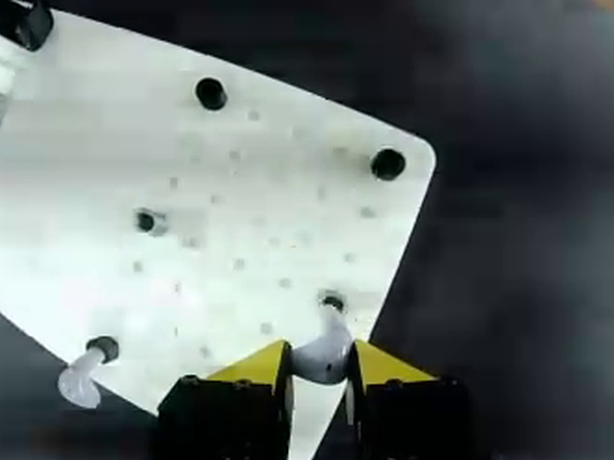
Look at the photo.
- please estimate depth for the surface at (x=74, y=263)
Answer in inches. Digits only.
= 6.1
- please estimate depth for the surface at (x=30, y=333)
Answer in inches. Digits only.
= 6.0
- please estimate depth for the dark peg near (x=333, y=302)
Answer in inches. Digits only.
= 6.0
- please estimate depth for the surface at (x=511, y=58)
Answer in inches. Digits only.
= 6.9
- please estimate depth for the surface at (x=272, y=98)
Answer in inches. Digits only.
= 6.4
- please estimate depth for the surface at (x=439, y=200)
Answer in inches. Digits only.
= 6.6
